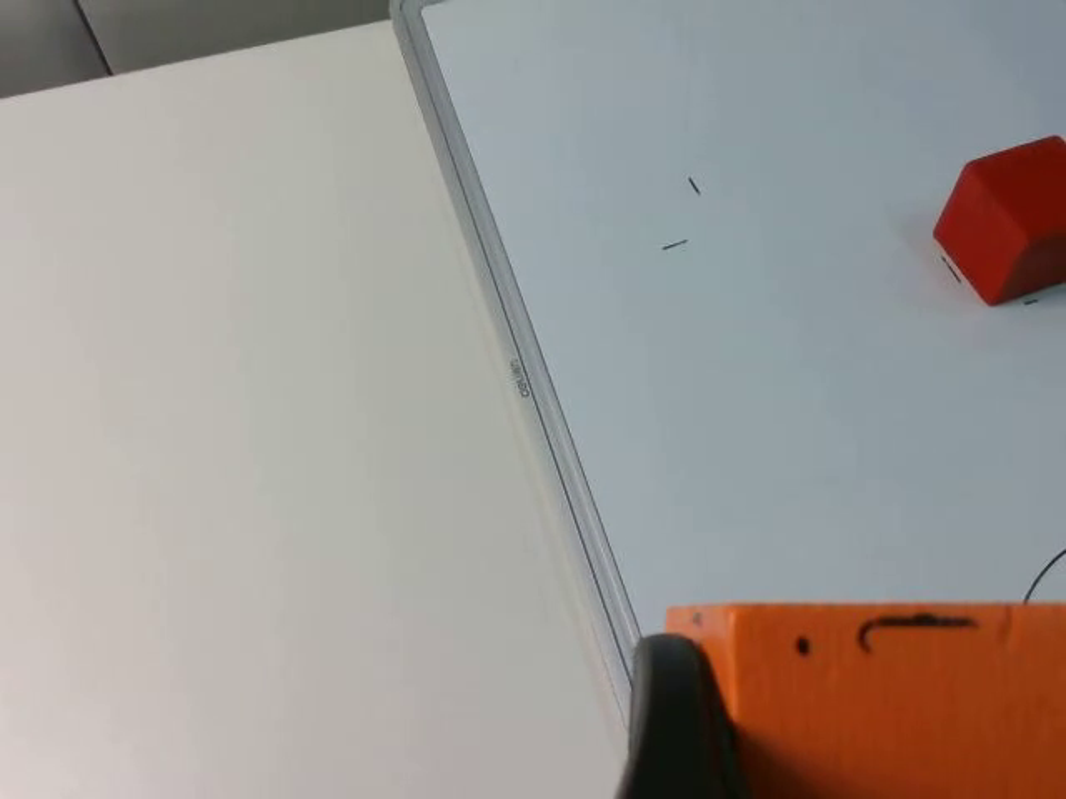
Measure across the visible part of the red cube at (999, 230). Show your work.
True size ≈ 7.0 cm
Endpoints: (999, 152), (999, 303)
Size in the image = 303 − 152 = 151 px
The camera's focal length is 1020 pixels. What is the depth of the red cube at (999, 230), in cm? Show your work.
Depth = focal length × true size ÷ size in the image = 1020 × 7.0 ÷ 151 = 47.3 cm
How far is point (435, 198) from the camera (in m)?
0.554
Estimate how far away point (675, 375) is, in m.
0.481
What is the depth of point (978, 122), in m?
0.558
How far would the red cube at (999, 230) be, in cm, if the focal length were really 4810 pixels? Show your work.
Depth = focal length × true size ÷ size in the image = 4810 × 7.0 ÷ 151 = 223.0 cm
